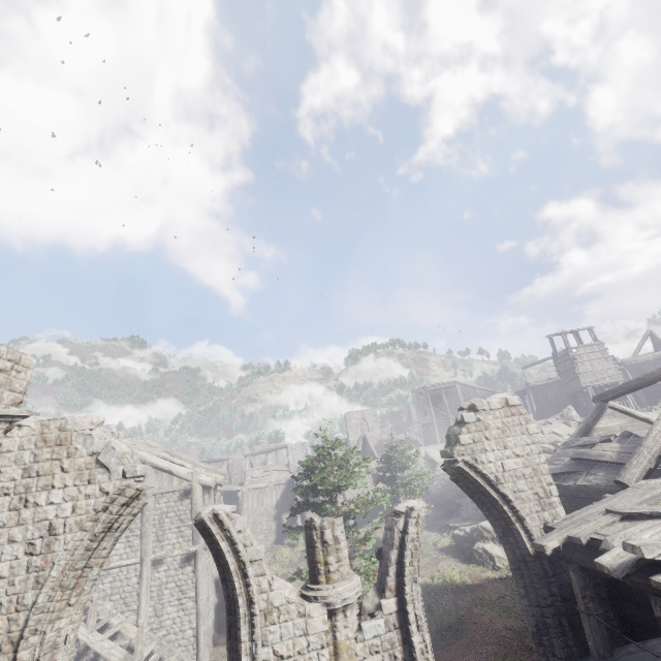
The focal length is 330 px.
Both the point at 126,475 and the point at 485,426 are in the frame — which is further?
the point at 485,426

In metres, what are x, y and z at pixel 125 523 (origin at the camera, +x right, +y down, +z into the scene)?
(-4.54, 4.27, 7.32)

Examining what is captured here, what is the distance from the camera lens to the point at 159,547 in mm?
16219

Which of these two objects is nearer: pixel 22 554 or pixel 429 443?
pixel 22 554

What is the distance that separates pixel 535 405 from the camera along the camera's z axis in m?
41.1

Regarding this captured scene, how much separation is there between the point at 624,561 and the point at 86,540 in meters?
10.1

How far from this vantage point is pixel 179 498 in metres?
17.2

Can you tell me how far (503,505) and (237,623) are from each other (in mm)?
7232

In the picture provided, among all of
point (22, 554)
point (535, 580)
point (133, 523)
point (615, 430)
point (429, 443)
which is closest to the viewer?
point (22, 554)

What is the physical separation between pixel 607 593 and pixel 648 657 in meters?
2.25

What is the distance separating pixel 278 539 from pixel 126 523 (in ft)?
93.9

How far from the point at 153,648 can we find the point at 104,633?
207cm

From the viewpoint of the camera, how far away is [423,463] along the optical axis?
43719mm

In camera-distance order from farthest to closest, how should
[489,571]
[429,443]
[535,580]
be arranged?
[429,443]
[489,571]
[535,580]

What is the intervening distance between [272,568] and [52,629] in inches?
838

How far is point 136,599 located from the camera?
1535 centimetres

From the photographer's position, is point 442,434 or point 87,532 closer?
point 87,532

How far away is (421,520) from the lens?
27.6 feet

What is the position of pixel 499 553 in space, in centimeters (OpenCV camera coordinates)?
(956, 1260, 1870)

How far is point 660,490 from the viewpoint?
24.8 ft

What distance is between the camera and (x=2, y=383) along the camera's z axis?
7.75 meters

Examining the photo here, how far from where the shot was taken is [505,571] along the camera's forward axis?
17.8 metres

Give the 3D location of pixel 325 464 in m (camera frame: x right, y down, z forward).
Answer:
(-0.22, 6.21, 15.34)
